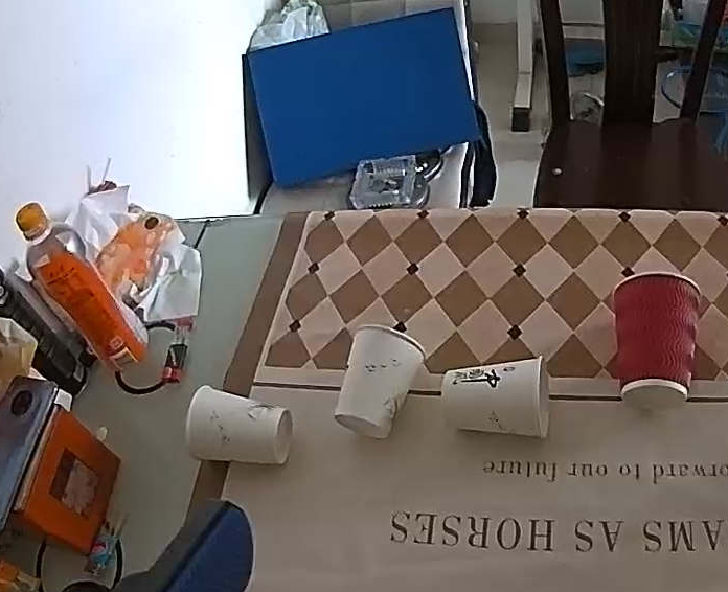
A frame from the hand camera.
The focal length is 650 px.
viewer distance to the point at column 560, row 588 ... 0.48 meters
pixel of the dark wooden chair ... column 637, row 76
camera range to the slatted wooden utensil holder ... not in the image
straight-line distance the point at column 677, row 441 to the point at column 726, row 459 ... 0.05 meters
